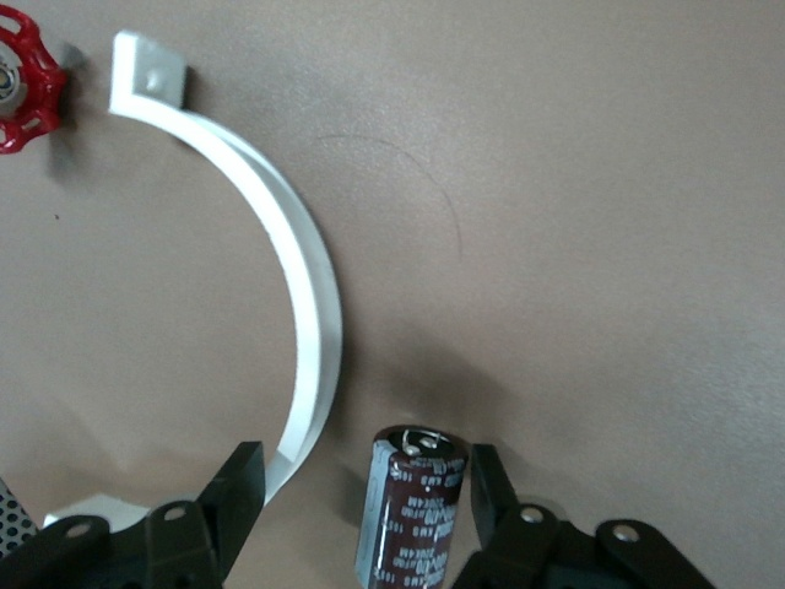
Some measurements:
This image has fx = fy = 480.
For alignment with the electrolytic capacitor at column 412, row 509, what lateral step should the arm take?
The left/right displacement of the electrolytic capacitor at column 412, row 509 relative to the tool tip is 0.015 meters right.
